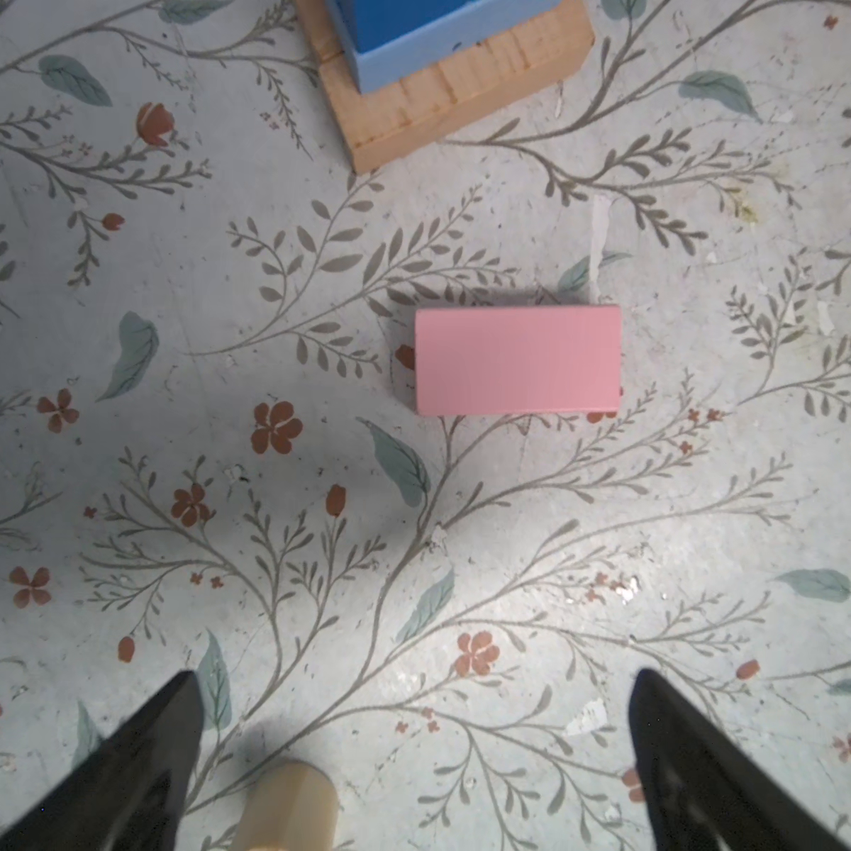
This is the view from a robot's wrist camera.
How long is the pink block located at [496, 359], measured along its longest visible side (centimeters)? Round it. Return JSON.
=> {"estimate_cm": 6}
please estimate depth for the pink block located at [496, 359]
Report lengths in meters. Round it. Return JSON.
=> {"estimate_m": 0.14}
